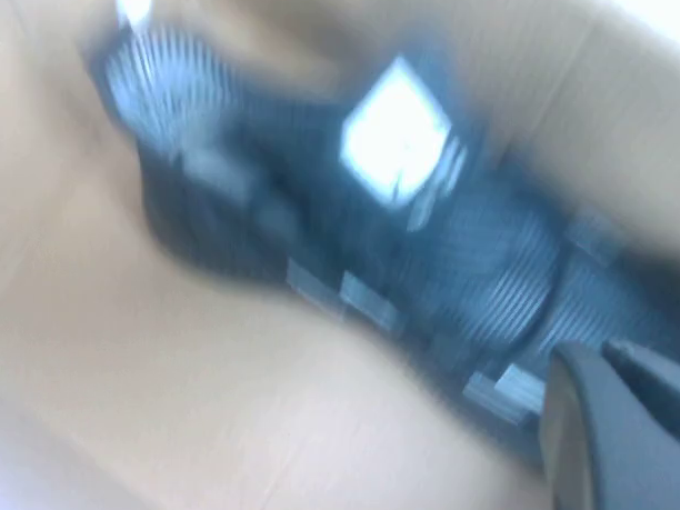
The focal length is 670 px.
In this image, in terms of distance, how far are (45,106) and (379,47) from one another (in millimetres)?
171

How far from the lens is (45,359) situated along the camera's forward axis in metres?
0.31

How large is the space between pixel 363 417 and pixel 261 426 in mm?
46

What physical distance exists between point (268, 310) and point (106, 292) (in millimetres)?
78

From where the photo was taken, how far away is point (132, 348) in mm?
311

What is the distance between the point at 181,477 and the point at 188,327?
0.07 metres

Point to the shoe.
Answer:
(356,227)

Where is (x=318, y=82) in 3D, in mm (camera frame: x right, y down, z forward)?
(-11, -86, 335)

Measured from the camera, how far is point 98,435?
0.994 ft

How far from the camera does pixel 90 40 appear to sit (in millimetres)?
349

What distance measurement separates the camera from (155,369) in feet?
1.01

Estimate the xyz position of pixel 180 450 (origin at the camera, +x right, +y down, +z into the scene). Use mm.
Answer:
(-72, 88, 300)

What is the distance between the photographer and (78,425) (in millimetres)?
304

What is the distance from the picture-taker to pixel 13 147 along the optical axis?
0.34 metres

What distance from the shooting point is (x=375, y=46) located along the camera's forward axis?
332 mm
